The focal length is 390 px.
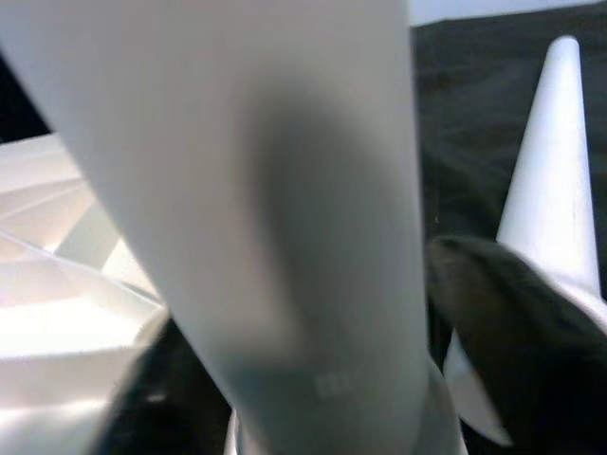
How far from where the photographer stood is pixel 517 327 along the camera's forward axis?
6.7 cm

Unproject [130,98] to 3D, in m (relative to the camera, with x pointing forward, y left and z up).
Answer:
(0.043, 0.020, 0.014)

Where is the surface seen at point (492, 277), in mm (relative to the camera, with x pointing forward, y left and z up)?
(73, -36, -10)

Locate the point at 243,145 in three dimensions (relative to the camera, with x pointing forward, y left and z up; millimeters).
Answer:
(50, 8, 10)

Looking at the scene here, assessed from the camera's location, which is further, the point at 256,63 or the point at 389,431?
the point at 389,431

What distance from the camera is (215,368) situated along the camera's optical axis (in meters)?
0.063

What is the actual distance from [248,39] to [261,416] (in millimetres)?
57

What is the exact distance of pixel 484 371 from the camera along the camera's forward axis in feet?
0.233

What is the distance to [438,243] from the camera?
91mm

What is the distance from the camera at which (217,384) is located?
0.214ft

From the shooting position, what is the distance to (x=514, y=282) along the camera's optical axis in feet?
0.234

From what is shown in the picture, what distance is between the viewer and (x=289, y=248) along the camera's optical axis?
0.053m

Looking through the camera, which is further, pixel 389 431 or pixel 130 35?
pixel 389 431

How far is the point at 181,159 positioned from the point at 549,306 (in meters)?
0.065

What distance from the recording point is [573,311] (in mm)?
65

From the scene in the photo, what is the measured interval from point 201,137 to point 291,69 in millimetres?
14

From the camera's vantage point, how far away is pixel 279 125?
5.0 cm

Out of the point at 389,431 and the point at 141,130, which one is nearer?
the point at 141,130

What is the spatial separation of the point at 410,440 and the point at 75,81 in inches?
3.07

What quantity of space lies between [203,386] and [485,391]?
0.052m
